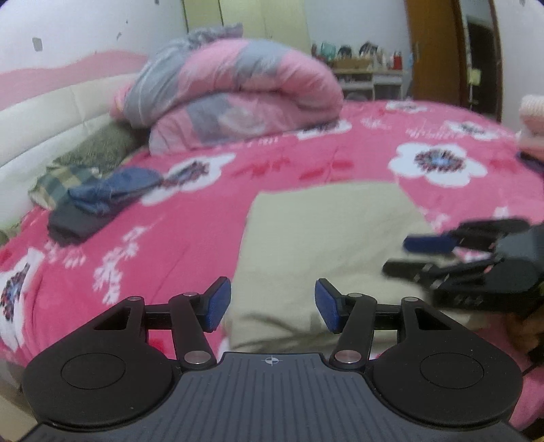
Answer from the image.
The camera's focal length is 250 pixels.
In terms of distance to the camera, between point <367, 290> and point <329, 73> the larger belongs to point <329, 73>.
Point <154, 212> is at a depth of 44 cm.
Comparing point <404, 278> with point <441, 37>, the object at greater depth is point <441, 37>.
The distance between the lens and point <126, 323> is 8 cm.
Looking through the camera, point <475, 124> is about 72 cm away.
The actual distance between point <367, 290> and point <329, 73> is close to 74 cm.
